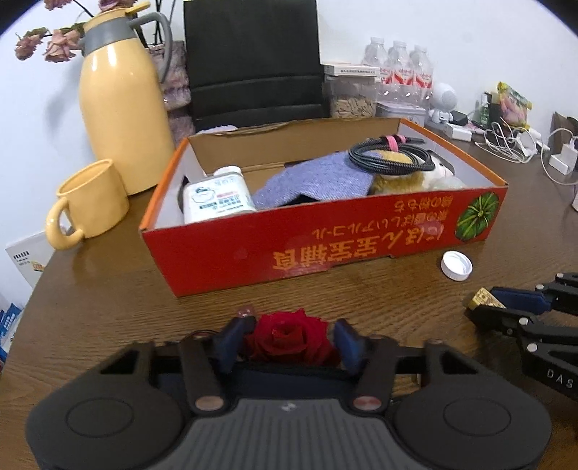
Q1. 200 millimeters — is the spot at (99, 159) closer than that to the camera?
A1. No

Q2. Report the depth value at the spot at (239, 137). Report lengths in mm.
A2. 339 millimeters

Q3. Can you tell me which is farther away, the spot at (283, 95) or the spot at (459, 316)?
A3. The spot at (283, 95)

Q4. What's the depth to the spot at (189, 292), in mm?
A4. 208 millimeters

